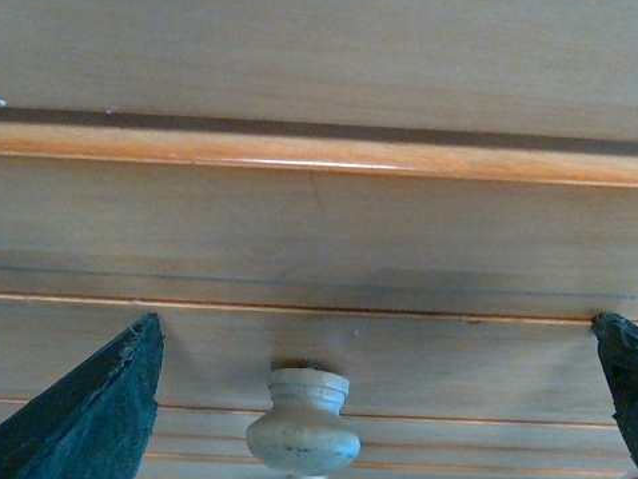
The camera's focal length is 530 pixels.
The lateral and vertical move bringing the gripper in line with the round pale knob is 1cm left and 2cm down.
